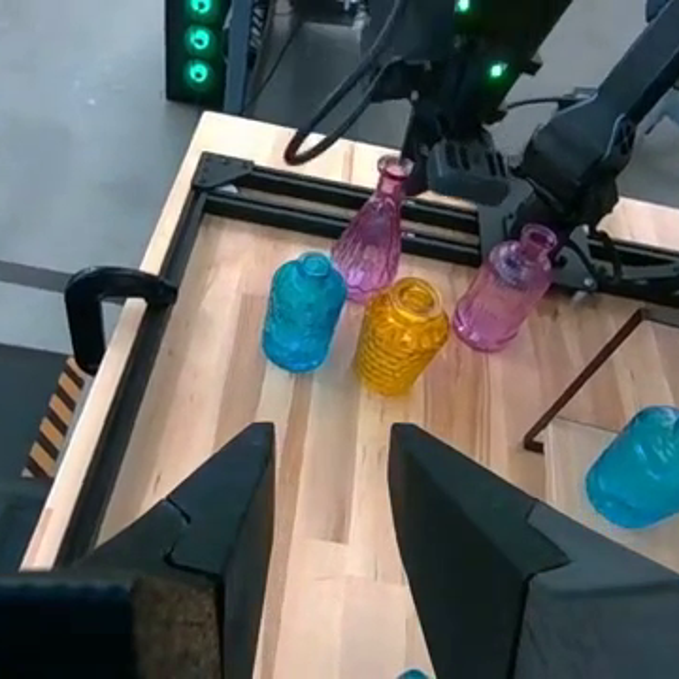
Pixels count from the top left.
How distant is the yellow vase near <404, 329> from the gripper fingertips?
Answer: Approximately 15.4 in.
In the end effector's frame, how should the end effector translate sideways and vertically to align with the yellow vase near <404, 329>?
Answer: 3.3 in to the right, 3.9 in down.
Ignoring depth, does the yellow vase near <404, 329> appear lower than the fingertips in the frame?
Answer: No.
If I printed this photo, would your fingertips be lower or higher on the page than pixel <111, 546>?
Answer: Higher.
